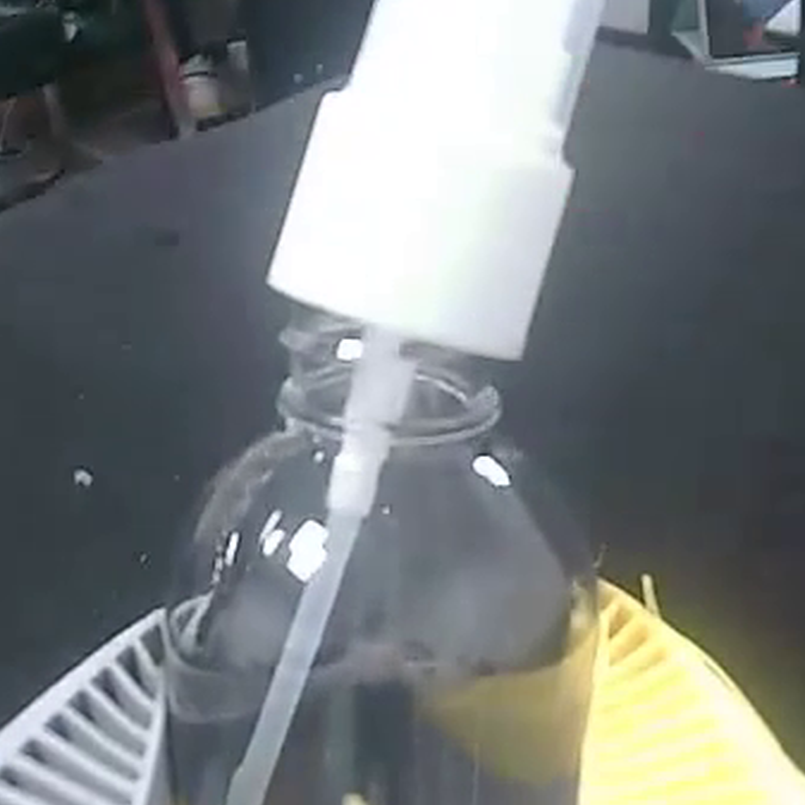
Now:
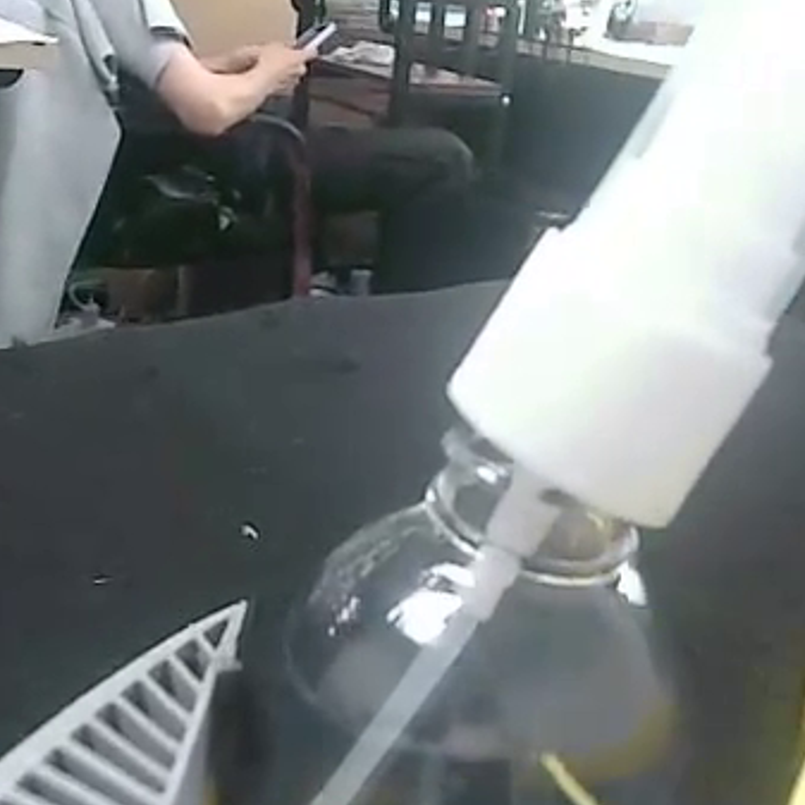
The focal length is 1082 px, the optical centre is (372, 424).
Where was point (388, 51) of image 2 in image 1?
out of view
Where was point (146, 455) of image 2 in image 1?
out of view
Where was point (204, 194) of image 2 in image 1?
[40, 4]
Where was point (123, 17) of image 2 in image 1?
out of view
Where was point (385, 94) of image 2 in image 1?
out of view
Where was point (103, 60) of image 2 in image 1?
out of view
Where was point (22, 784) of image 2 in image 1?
on the gripper
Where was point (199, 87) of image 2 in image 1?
out of view
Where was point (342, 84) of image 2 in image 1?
out of view
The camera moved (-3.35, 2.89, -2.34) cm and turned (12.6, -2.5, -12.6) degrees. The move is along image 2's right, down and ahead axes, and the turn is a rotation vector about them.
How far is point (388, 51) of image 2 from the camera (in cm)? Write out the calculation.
Match in image 1: out of view, so can't triangulate
Estimated depth ≈ 185.1 cm
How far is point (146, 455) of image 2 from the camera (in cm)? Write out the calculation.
Match in image 1: out of view, so can't triangulate
Estimated depth ≈ 32.6 cm
